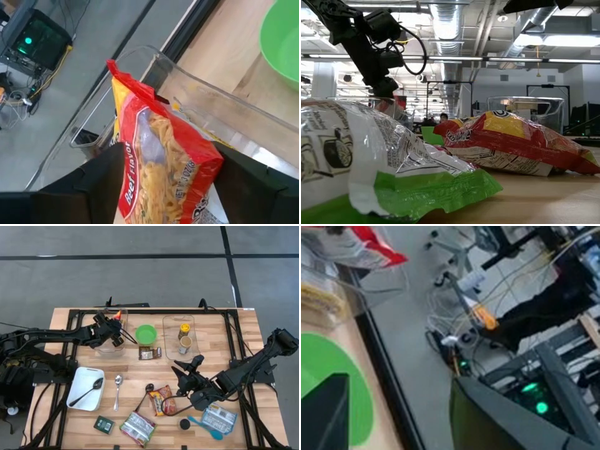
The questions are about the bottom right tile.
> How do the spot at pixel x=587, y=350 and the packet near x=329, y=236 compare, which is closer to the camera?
The packet near x=329, y=236.
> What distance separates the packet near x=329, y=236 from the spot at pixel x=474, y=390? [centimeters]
37.9 centimeters.
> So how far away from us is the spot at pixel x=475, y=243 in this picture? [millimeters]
4175 millimeters.
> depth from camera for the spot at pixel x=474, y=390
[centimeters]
9.8 centimeters.
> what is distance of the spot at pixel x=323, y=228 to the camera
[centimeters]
42.1 centimeters.
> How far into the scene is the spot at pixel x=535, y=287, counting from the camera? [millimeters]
3886 millimeters.
